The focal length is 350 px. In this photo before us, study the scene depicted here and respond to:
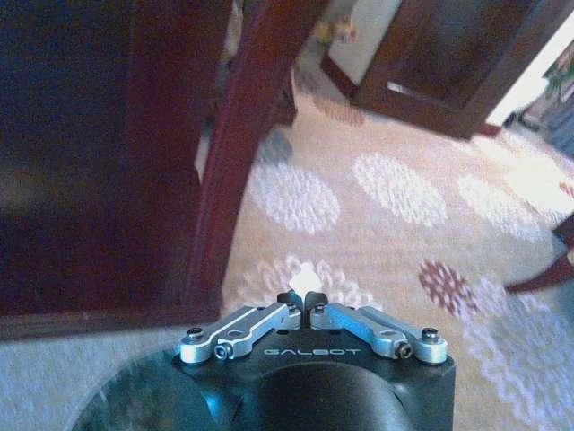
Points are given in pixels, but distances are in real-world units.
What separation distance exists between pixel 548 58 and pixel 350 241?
2.010 meters

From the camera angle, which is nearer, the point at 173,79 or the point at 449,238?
the point at 173,79

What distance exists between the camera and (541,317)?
1.153m

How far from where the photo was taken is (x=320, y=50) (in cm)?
251.0

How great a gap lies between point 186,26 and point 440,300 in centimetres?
97.0

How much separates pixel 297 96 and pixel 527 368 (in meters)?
1.448

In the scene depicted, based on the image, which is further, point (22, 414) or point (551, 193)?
point (551, 193)

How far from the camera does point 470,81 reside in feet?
6.284

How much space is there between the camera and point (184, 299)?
0.681 meters

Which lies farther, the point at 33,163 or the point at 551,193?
the point at 551,193

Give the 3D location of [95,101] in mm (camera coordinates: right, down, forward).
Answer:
(-395, -246, 733)

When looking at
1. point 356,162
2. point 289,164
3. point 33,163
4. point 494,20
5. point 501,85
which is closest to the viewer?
point 33,163

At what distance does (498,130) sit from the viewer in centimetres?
247.3

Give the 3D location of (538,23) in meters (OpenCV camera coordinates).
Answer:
(1.282, -0.974, 1.752)

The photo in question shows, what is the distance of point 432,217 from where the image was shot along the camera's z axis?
1.371 metres

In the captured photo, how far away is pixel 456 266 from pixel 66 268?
113.4 centimetres

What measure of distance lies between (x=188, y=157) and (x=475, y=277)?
100.7 cm

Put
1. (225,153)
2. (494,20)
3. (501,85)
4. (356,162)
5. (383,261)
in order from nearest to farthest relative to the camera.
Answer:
(225,153) < (383,261) < (356,162) < (494,20) < (501,85)

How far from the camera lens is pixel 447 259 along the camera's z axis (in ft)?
3.952

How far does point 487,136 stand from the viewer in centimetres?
244.4

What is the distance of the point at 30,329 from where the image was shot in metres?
0.571

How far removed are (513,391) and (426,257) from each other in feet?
1.425

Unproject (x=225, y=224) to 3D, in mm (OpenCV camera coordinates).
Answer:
(-96, 11, 584)
